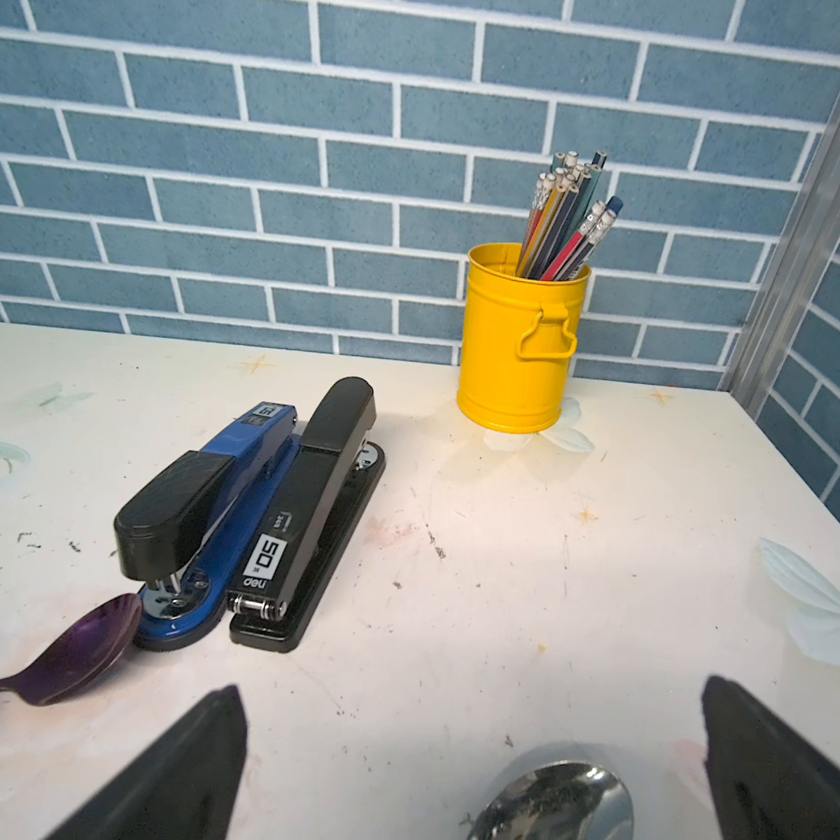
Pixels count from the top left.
> How much do the fingers need to go left or right to get in line with the blue stapler at (x=236, y=529) in cm?
Left by 12.4 centimetres
> How much do the fingers need to go left or right to get in line with the large silver spoon at (x=568, y=800) in cm?
Right by 4.2 centimetres
> How far should I advance the hand so its fingertips are level with the blue stapler at (x=236, y=529) in cm?
14.9 centimetres
> How far is the large silver spoon at (x=568, y=800) displaced vertically from the end effector's aim, in the end effector frame in cm?
Down by 11.0 centimetres
